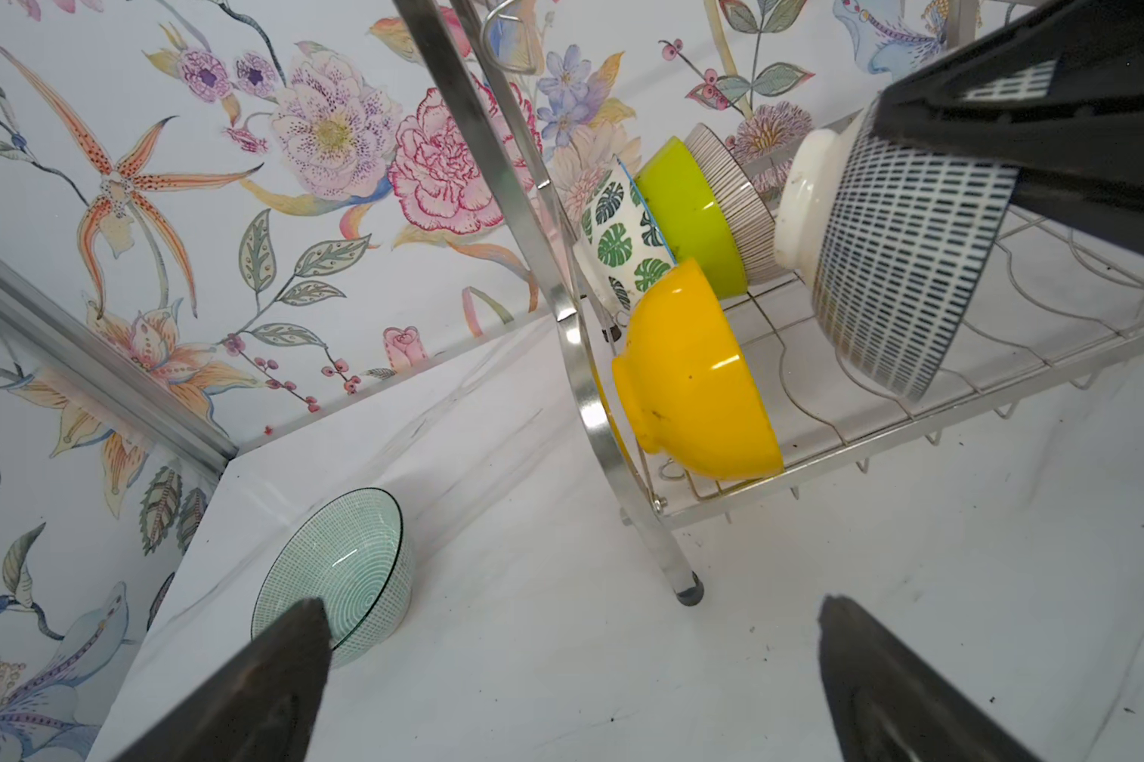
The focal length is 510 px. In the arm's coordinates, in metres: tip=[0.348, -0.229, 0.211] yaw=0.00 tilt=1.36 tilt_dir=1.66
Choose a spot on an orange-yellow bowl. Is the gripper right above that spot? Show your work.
Orange-yellow bowl: at (696, 378)
Spot straight below the gripper: below the picture
Error right in the picture ≈ 0.030 m
Error up in the picture ≈ 0.118 m
Picture right, in the arm's axes = (cos(yaw), sin(yaw)) = (cos(0.00), sin(0.00)) = (1.000, 0.000)
Picture up, in the arm's axes = (-sin(yaw), cos(yaw)) = (0.000, 1.000)
Move = error right * picture right + error up * picture up = 0.030 * (1.000, 0.000) + 0.118 * (0.000, 1.000) = (0.030, 0.118) m
New position = tip + move = (0.348, -0.229) + (0.030, 0.118) = (0.378, -0.111) m
Distance to move = sqrt(0.030^2 + 0.118^2) = 0.122 m
Lined up (within 0.02 m)? 0.122 >= 0.02, so no
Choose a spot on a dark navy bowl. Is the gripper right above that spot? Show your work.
Dark navy bowl: at (885, 262)
Spot straight below the gripper: below the picture
Error right in the picture ≈ 0.092 m
Error up in the picture ≈ 0.083 m
Picture right, in the arm's axes = (cos(yaw), sin(yaw)) = (cos(0.00), sin(0.00)) = (1.000, 0.000)
Picture up, in the arm's axes = (-sin(yaw), cos(yaw)) = (0.000, 1.000)
Move = error right * picture right + error up * picture up = 0.092 * (1.000, 0.000) + 0.083 * (0.000, 1.000) = (0.092, 0.083) m
New position = tip + move = (0.348, -0.229) + (0.092, 0.083) = (0.440, -0.146) m
Distance to move = sqrt(0.092^2 + 0.083^2) = 0.124 m
Lined up (within 0.02 m)? 0.124 >= 0.02, so no
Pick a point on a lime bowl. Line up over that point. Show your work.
Lime bowl: at (693, 215)
Spot straight below the gripper: below the picture
Error right in the picture ≈ 0.053 m
Error up in the picture ≈ 0.241 m
Picture right, in the arm's axes = (cos(yaw), sin(yaw)) = (cos(0.00), sin(0.00)) = (1.000, 0.000)
Picture up, in the arm's axes = (-sin(yaw), cos(yaw)) = (0.000, 1.000)
Move = error right * picture right + error up * picture up = 0.053 * (1.000, 0.000) + 0.241 * (0.000, 1.000) = (0.053, 0.241) m
New position = tip + move = (0.348, -0.229) + (0.053, 0.241) = (0.401, 0.012) m
Distance to move = sqrt(0.053^2 + 0.241^2) = 0.247 m
Already lined up (within 0.02 m)? 0.247 >= 0.02, so no
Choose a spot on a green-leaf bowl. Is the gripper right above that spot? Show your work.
Green-leaf bowl: at (614, 237)
Spot straight below the gripper: below the picture
Error right in the picture ≈ 0.005 m
Error up in the picture ≈ 0.241 m
Picture right, in the arm's axes = (cos(yaw), sin(yaw)) = (cos(0.00), sin(0.00)) = (1.000, 0.000)
Picture up, in the arm's axes = (-sin(yaw), cos(yaw)) = (0.000, 1.000)
Move = error right * picture right + error up * picture up = 0.005 * (1.000, 0.000) + 0.241 * (0.000, 1.000) = (0.005, 0.241) m
New position = tip + move = (0.348, -0.229) + (0.005, 0.241) = (0.353, 0.012) m
Distance to move = sqrt(0.005^2 + 0.241^2) = 0.241 m
Lined up (within 0.02 m)? 0.241 >= 0.02, so no
